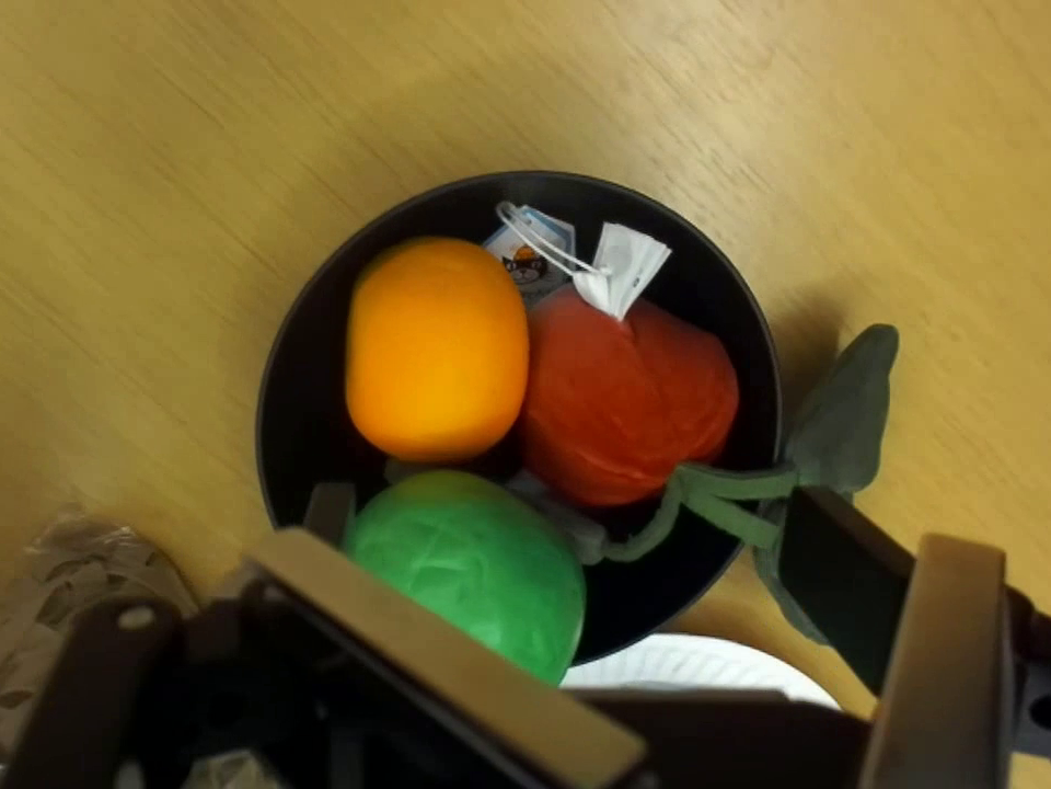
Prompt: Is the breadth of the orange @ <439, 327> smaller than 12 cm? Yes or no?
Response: Yes.

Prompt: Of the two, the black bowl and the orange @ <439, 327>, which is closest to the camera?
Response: The orange, it seems.

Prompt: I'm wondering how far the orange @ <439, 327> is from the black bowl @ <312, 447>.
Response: Approximately 7.5 cm.

